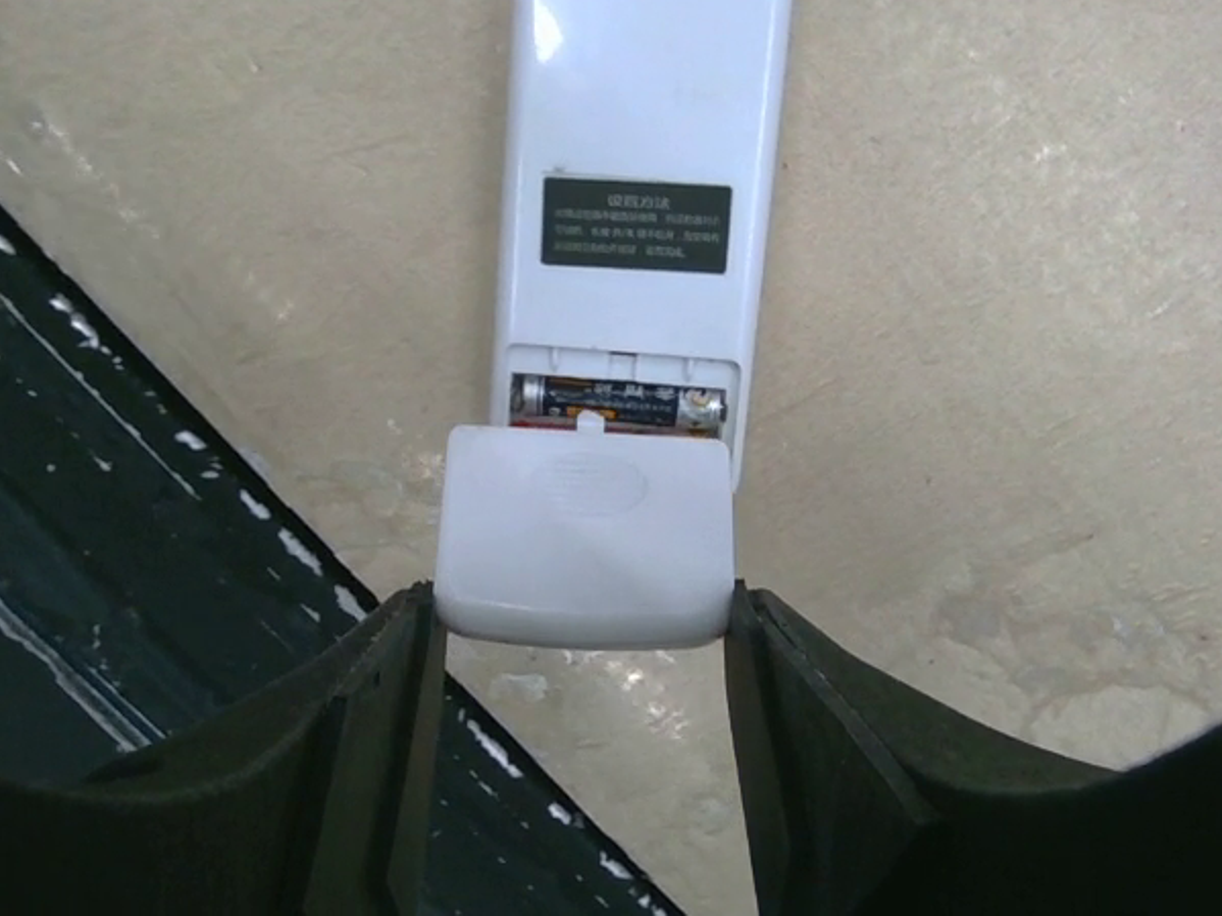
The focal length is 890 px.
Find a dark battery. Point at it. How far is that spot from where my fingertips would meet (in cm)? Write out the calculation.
Where the fingertips would meet: pixel (588, 595), depth: about 14.8 cm
Dark battery: pixel (682, 411), depth: about 18.6 cm
Forward = object depth - fingertip depth = 18.6 - 14.8 = 3.8 cm
Right of the fingertips: about 1.9 cm
Down from the fingertips: about -3.2 cm
Straight-line distance = sqrt(forward^2 + right^2 + down^2) = sqrt(3.8^2 + 1.9^2 + (-3.2)^2) = 5.3 cm
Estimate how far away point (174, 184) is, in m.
0.19
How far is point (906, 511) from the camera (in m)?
0.20
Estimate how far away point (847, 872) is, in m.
0.07
